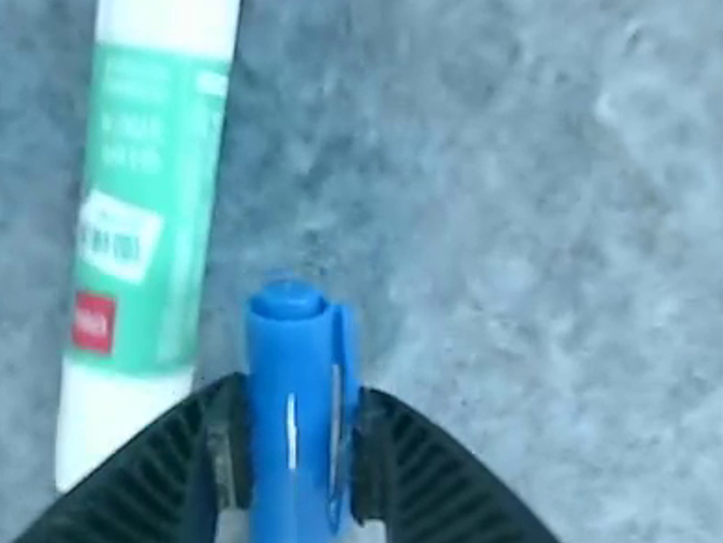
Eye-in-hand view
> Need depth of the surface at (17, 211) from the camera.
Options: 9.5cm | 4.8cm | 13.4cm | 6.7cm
13.4cm
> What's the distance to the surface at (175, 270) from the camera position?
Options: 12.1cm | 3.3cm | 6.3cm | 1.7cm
12.1cm
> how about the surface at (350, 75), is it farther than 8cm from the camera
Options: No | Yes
Yes
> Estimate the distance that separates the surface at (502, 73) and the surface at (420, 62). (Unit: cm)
1.3cm.
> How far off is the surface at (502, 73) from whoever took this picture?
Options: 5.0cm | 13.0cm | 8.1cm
13.0cm
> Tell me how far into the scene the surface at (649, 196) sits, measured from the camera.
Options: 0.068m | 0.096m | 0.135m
0.135m
